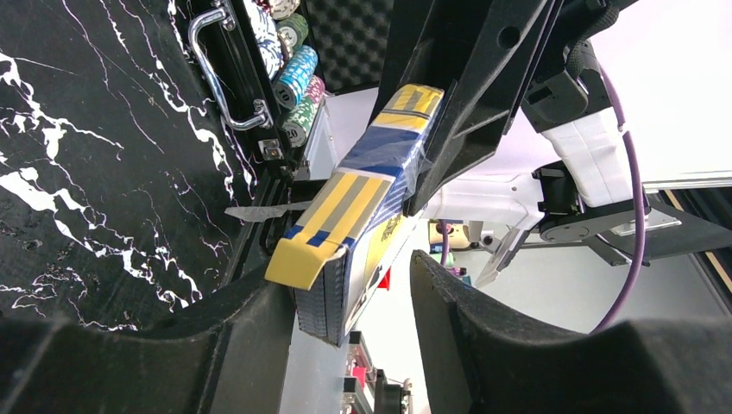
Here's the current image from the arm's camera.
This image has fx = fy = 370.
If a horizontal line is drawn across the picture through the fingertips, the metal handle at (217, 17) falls above it.
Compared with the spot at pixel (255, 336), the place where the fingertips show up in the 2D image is higher.
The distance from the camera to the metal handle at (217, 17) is 0.32 metres.
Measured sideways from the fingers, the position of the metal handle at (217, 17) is 0.12 metres left.
